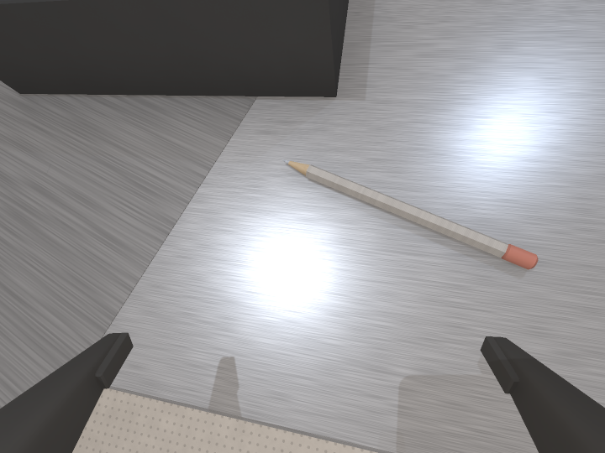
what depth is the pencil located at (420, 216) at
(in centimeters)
14.6cm
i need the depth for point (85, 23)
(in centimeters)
15.2cm
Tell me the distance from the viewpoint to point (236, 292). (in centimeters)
15.7cm
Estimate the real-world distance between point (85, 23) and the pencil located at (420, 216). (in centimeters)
18.3cm
